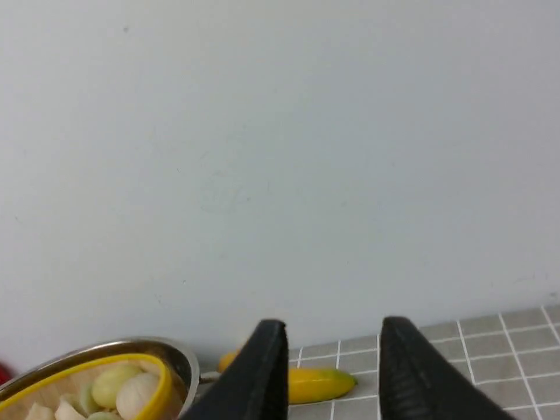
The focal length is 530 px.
Say which is nearer to the lens: the spot at pixel (510, 400) or the spot at pixel (95, 153).
The spot at pixel (510, 400)
Hey, which is nearer the camera, the pot located at (104, 347) or the spot at pixel (382, 113)?
The spot at pixel (382, 113)
So how far away from us is the spot at pixel (320, 208) in this picture?
Approximately 23.3 in
In the actual world, the pot located at (104, 347) is how far from the spot at pixel (320, 208)?
Approximately 11.8 in
How far off is the spot at pixel (259, 167) from whoever took this picture?
Approximately 22.9 in
Give me the direct distance from the spot at pixel (510, 400) to the spot at pixel (183, 118).
Approximately 16.9 in
distance camera the spot at pixel (556, 347)
Approximately 20.7 in
